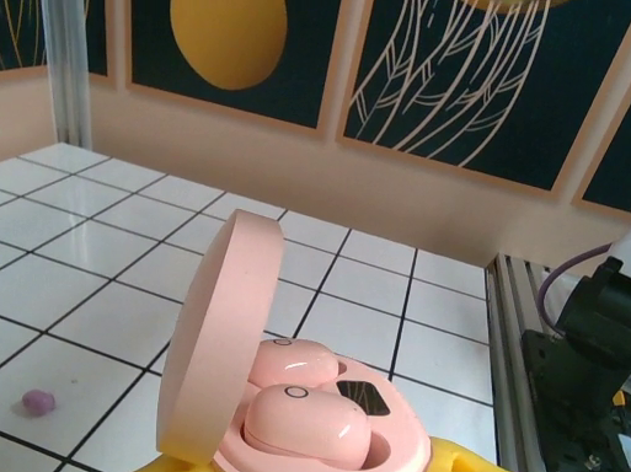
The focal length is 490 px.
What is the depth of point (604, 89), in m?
0.608
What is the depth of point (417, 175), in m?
0.721
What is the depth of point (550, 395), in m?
0.461
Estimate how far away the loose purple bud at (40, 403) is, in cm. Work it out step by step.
True size ≈ 2.3 cm
Endpoints: (21, 403), (55, 403)
Apparent size = 55 − 21 = 34 px
Depth = focal length × true size / apparent size = 490 × 2.3 / 34 = 33.1 cm
